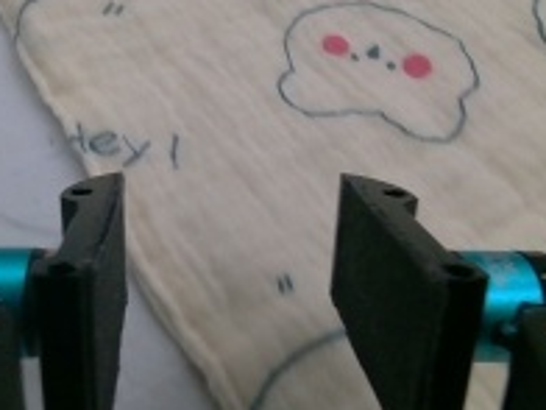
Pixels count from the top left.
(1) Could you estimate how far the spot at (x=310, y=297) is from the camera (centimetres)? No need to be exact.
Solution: That's 13 cm.
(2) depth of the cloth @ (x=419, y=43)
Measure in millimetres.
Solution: That's 180 mm.
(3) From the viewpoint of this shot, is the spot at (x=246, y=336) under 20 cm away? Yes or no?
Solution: Yes.
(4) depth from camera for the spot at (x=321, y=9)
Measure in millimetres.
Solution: Maybe 180 mm.
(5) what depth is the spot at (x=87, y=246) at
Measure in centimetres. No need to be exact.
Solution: About 7 cm.
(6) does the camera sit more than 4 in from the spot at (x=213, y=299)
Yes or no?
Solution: Yes.
